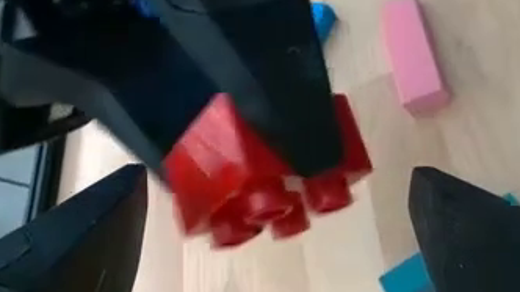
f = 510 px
Looking at the picture, what's the actual width of the pink brick? Use inches. Digits only.
1
